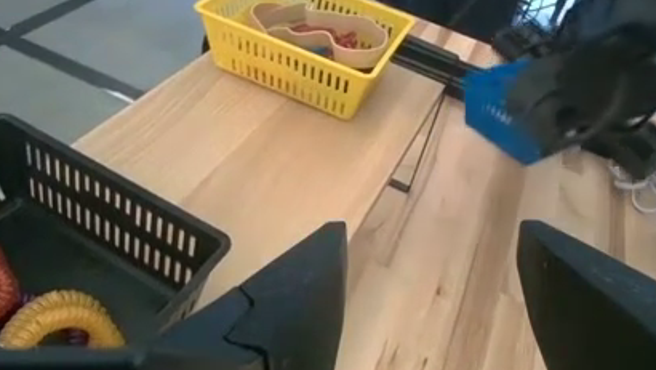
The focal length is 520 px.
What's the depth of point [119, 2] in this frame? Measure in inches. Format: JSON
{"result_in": 90.3}
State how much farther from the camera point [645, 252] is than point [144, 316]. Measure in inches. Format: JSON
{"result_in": 11.0}
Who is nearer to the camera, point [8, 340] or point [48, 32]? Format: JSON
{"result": "point [8, 340]"}
